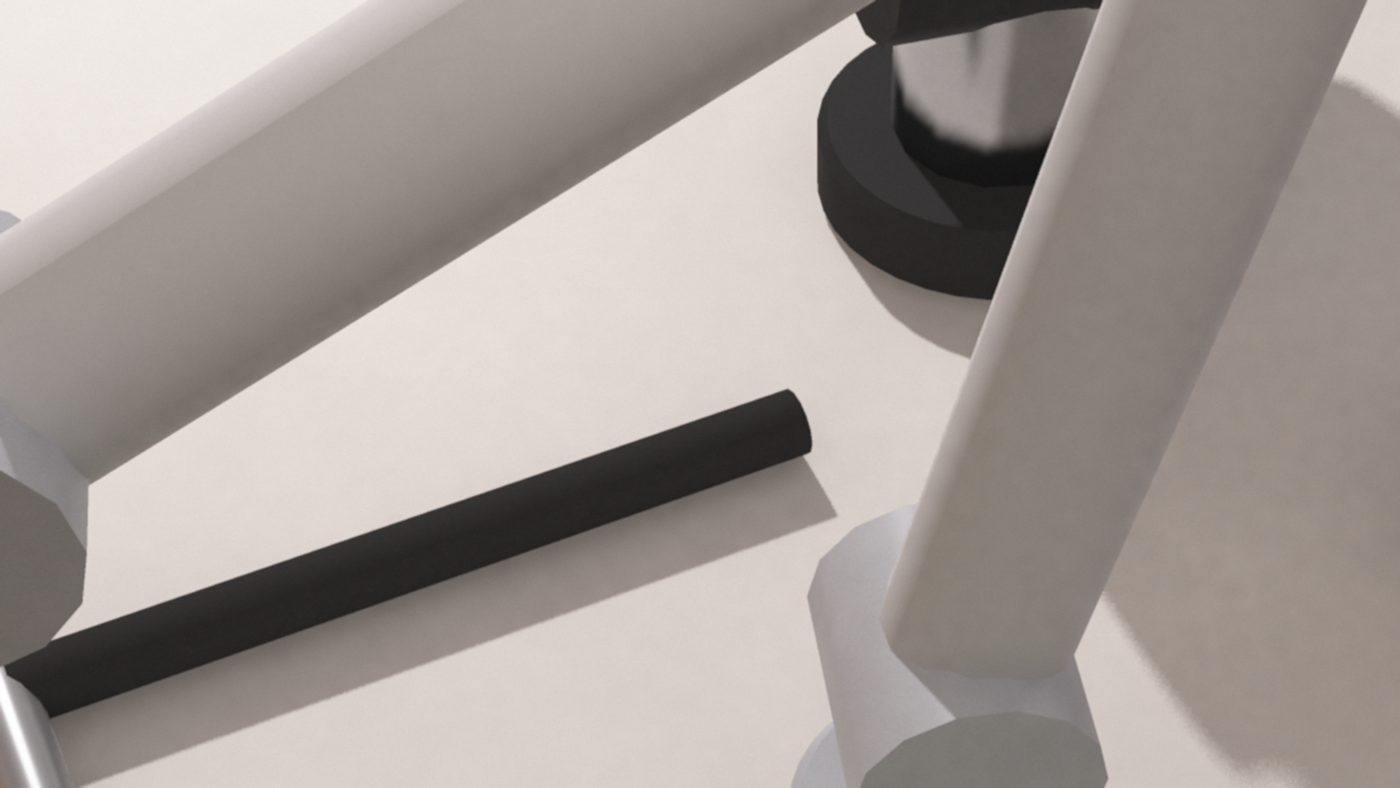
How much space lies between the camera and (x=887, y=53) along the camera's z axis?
1.134 meters

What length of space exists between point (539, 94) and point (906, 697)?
27.1cm

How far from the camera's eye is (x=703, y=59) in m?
0.588

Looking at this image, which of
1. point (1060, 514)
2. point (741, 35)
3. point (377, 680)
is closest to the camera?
point (741, 35)

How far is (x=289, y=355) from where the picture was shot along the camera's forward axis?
24.38 inches

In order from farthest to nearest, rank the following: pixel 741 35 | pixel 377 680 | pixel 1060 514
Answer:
pixel 377 680, pixel 1060 514, pixel 741 35

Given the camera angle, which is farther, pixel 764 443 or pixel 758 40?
pixel 764 443

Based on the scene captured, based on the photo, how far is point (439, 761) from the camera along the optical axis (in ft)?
3.070

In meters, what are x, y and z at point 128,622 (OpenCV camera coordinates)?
(-0.191, 0.076, 0.948)

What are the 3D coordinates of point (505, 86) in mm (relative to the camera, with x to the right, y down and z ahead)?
(-40, -63, 585)

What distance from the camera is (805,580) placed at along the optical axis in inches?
38.85

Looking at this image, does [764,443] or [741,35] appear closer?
[741,35]

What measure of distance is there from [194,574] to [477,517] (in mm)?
104

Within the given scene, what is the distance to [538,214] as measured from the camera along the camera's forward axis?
1.124 metres

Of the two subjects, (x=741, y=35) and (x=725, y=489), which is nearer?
(x=741, y=35)

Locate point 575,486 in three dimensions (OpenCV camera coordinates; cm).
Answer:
(-4.3, 3.2, 98.7)

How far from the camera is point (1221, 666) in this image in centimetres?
95.5

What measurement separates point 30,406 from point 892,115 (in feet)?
1.809

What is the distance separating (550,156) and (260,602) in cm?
39.7

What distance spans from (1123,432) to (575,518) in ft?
0.999

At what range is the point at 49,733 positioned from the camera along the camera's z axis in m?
0.923

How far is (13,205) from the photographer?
3.728 feet

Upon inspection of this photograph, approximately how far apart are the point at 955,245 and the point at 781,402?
0.101 m
